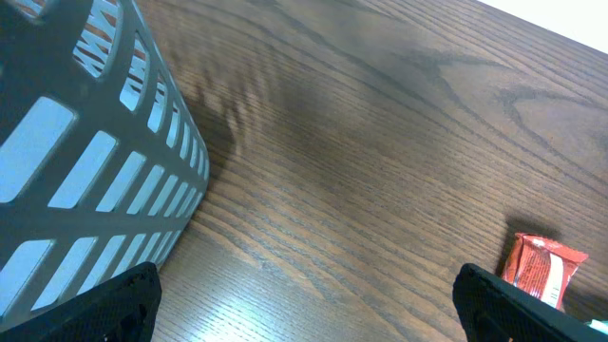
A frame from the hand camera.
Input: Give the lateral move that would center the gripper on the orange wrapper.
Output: 19.1cm to the right
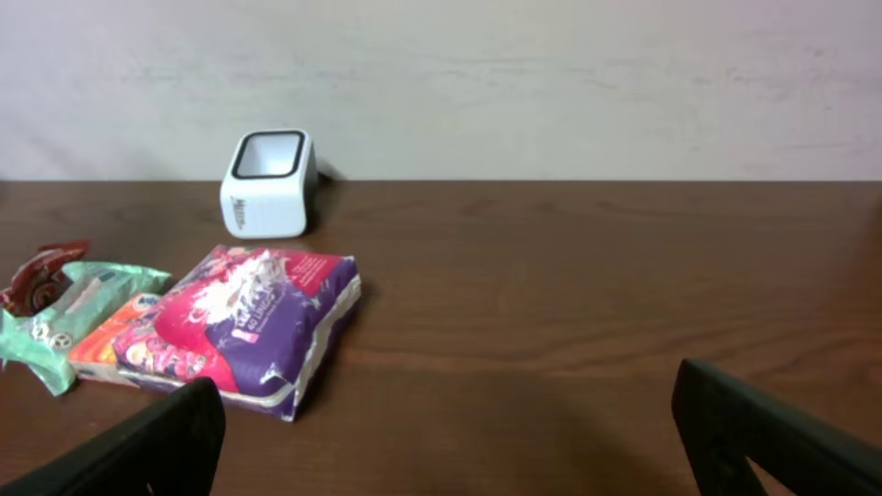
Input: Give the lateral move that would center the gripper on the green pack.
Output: 27.9cm to the left
